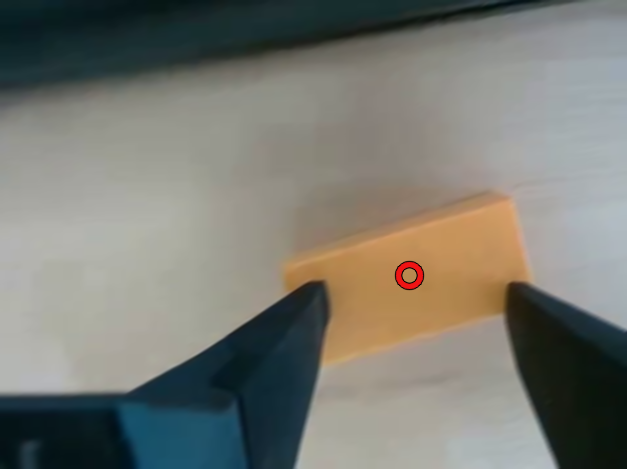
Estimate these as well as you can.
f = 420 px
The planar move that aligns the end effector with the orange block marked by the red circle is 0.3 cm left and 1.0 cm up.
